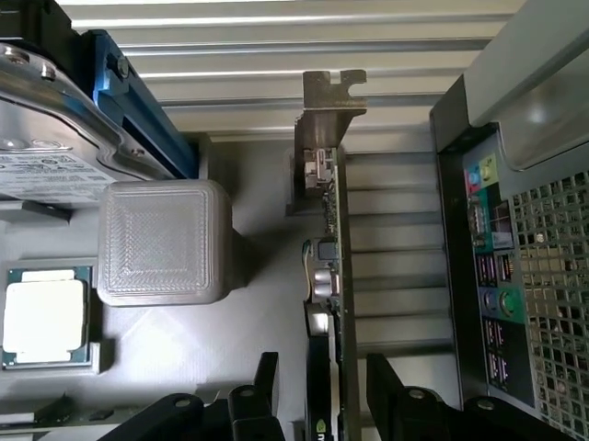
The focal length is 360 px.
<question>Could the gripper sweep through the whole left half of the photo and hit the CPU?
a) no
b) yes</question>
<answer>b)</answer>
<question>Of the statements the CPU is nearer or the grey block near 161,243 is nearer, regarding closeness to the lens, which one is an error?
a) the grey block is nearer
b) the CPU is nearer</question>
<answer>b)</answer>
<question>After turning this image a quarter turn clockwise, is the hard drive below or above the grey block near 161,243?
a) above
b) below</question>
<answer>a)</answer>
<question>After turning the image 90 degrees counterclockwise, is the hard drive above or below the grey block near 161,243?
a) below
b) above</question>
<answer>a)</answer>
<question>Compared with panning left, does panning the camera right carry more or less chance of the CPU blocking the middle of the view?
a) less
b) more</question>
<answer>a)</answer>
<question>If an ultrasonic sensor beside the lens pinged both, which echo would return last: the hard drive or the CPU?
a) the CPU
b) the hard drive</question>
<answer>a)</answer>
